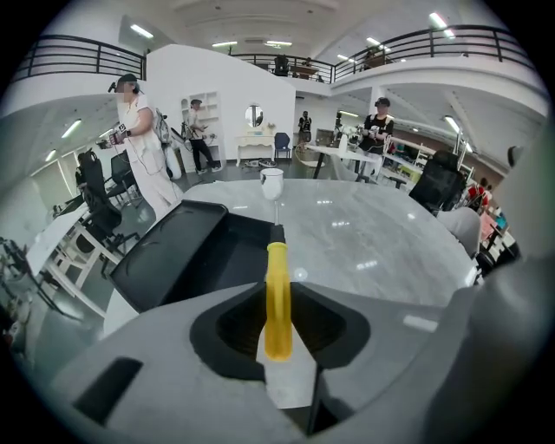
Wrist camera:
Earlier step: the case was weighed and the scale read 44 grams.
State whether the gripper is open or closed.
The gripper is closed around an object.
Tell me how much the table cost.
I can't tell what the table cost from a photo.
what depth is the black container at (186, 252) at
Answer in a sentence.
From the viewpoint of this photo, the black container at (186, 252) is 0.200 m away.
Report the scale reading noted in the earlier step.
44 grams.
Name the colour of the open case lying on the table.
The open case on the table is black.
